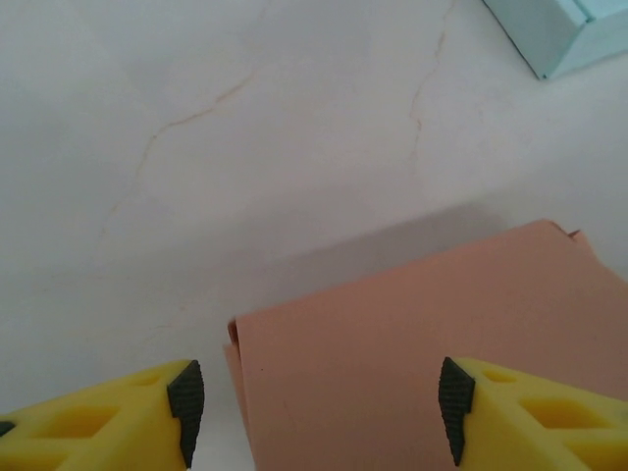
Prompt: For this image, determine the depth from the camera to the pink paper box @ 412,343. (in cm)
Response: 14.8cm.

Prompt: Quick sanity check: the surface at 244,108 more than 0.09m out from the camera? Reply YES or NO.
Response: YES.

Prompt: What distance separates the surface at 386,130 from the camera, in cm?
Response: 22.5cm.

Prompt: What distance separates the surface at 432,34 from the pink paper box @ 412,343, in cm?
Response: 19.6cm.

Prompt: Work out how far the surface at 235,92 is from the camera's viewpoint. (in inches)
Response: 9.3in.

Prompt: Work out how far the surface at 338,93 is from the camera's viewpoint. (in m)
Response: 0.233m.

